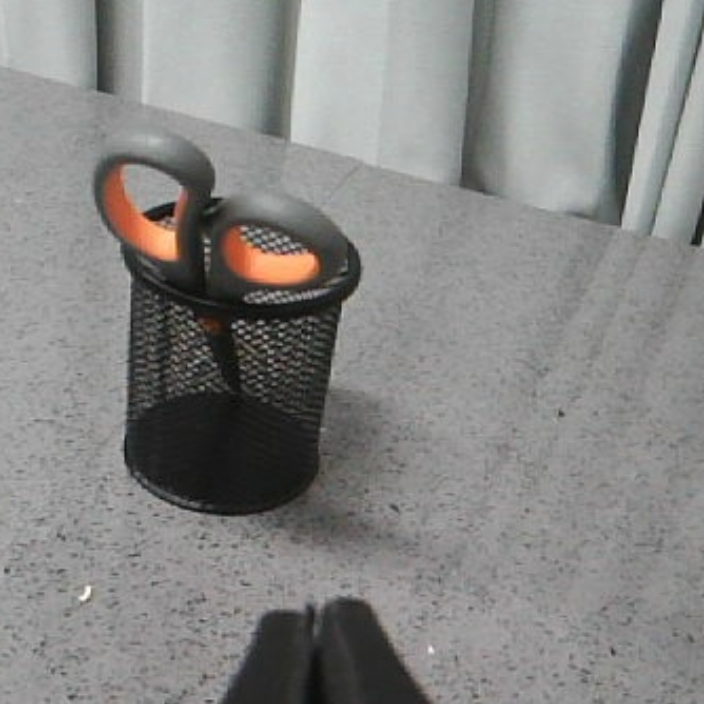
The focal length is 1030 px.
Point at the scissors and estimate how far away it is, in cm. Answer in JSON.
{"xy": [245, 249], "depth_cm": 32.8}
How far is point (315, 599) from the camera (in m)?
0.37
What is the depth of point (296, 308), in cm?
34.1
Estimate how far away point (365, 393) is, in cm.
48.9
